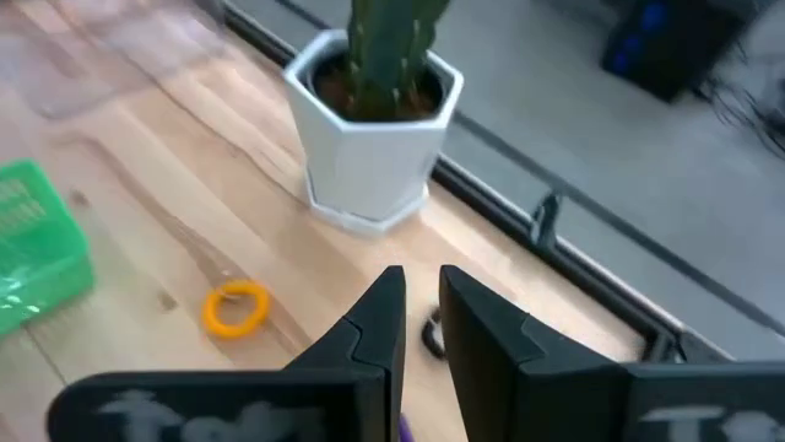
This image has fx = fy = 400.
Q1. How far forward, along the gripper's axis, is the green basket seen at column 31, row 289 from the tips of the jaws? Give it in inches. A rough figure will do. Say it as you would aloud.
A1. six inches

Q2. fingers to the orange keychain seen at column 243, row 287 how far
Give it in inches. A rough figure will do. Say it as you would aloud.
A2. eleven inches

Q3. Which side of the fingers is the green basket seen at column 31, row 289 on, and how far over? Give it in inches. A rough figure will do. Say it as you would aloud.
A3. ten inches left

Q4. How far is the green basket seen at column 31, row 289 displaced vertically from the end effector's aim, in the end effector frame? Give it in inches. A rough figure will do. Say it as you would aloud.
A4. three inches down

